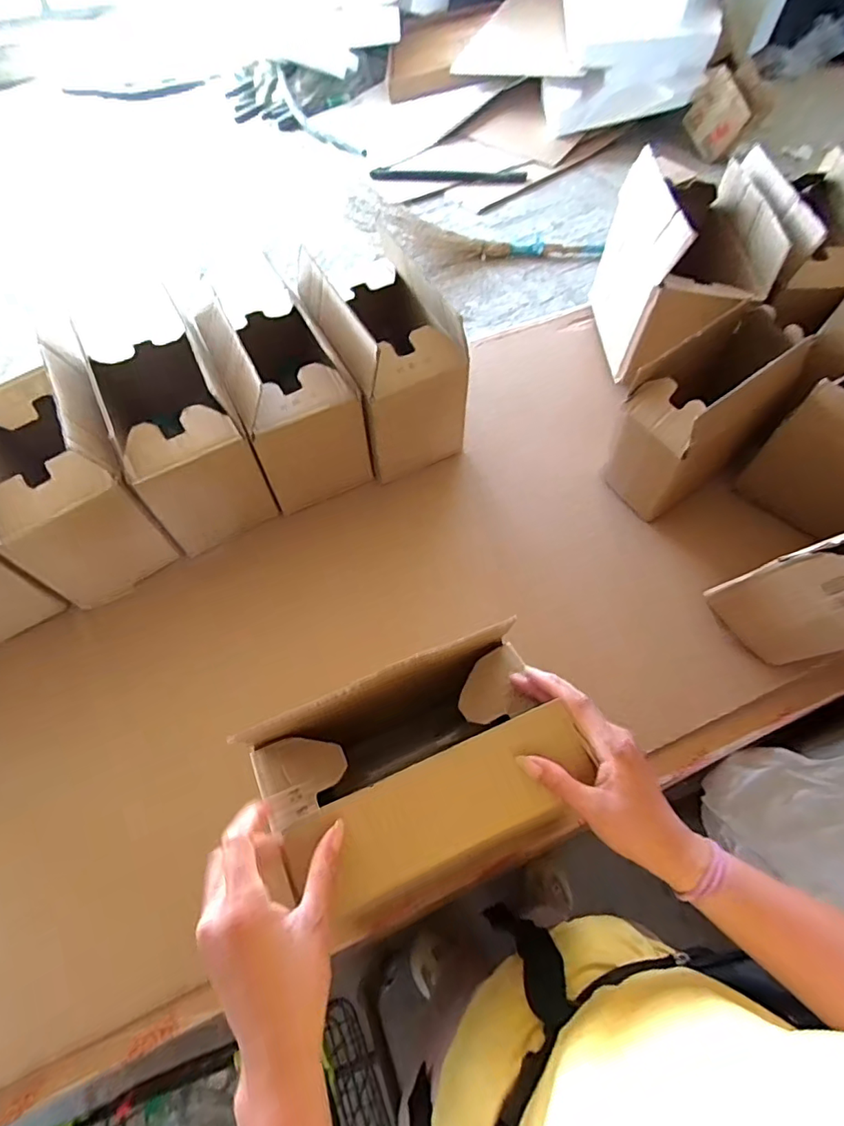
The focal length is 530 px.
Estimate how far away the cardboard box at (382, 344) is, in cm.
70.1
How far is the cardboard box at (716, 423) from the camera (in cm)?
64.7
